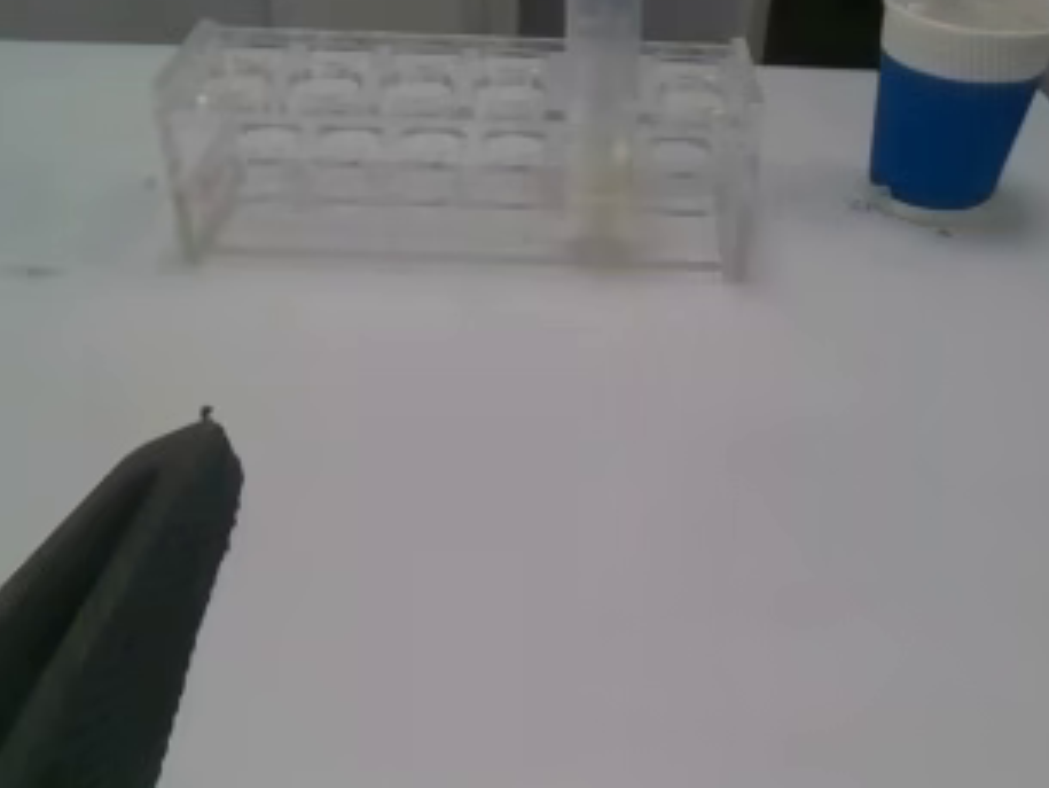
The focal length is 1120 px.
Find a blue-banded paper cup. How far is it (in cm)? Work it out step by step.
Location: (964, 49)
Opposite edges: (880, 89), (1031, 103)
Apparent size = sqrt((1031 - 880)^2 + (103 - 89)^2) = 152 px
True size ≈ 6.4 cm
Distance from the camera = focal length * true size / apparent size = 1120 * 6.4 / 152 = 47.2 cm
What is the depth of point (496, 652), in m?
0.319
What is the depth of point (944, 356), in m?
0.435
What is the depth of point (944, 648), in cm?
32.5
